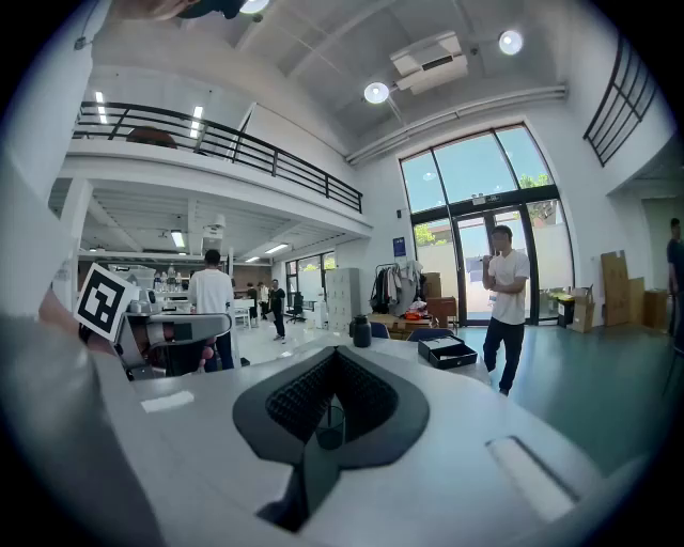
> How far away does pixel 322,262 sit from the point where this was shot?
5.53 meters
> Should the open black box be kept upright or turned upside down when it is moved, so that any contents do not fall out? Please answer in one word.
Upright
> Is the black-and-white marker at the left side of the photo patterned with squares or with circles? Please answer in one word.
Squares
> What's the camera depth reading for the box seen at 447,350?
0.74 meters
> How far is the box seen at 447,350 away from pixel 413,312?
1.83 meters
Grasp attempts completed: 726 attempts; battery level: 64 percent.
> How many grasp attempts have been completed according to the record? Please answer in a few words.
726 attempts
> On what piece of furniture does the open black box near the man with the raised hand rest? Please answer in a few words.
On the table
